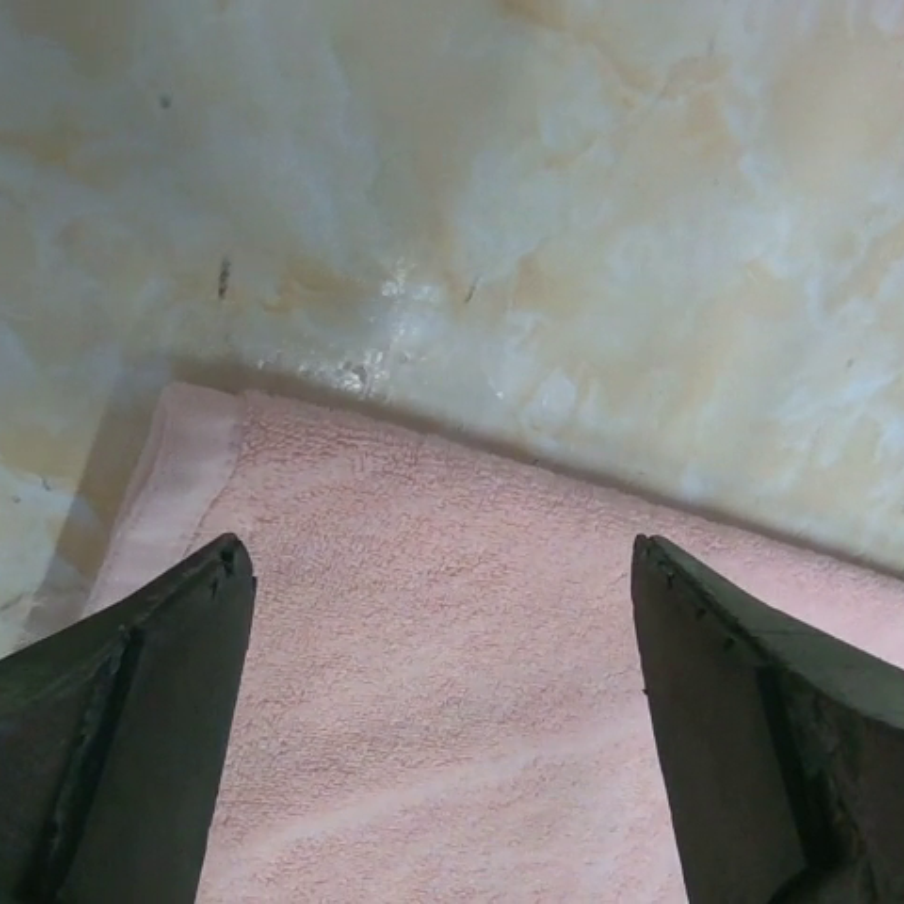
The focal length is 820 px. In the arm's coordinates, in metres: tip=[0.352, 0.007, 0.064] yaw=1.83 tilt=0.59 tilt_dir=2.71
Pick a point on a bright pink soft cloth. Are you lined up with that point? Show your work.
Bright pink soft cloth: pixel (441, 776)
Going straight down, the gripper lands at: (358, 454)
Offset right in the picture ≈ 0.027 m
Offset up in the picture ≈ -0.122 m
Picture right, in the arm's axes = (cos(yaw), sin(yaw)) = (cos(1.83), sin(1.83)) = (-0.256, 0.967)
Picture up, in the arm's axes = (-sin(yaw), cos(yaw)) = (-0.967, -0.256)
Move = offset right · picture right + offset up · picture up = 0.027 · (-0.256, 0.967) + (-0.122) · (-0.967, -0.256) = (0.111, 0.057) m
Goal = tip + move = (0.352, 0.007) + (0.111, 0.057) = (0.463, 0.064) m
Distance to move = √(0.111² + 0.057²) = 0.125 m
Lined up (within 0.02 m)? 0.125 ≥ 0.02, so no
